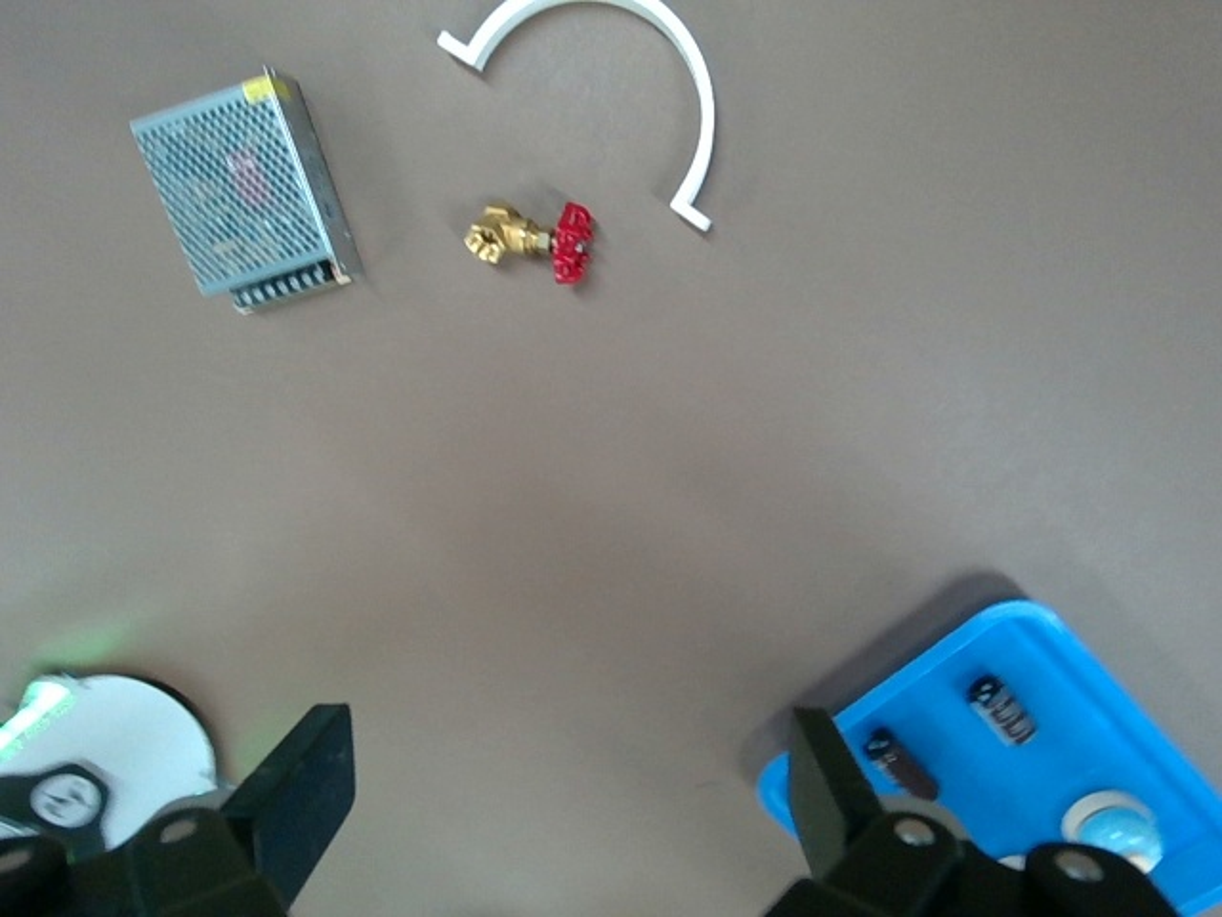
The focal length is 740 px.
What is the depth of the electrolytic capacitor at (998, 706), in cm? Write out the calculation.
Physical span ≈ 5.5 cm
Endpoints: (976, 682), (1027, 738)
Apparent span = √((1027 − 976)² + (738 − 682)²) = 76 px
Depth = focal length × physical span / apparent span = 740 × 5.5 / 76 = 53.6 cm
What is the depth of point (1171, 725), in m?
0.574
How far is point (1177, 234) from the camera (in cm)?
46.9
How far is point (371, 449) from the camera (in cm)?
55.1
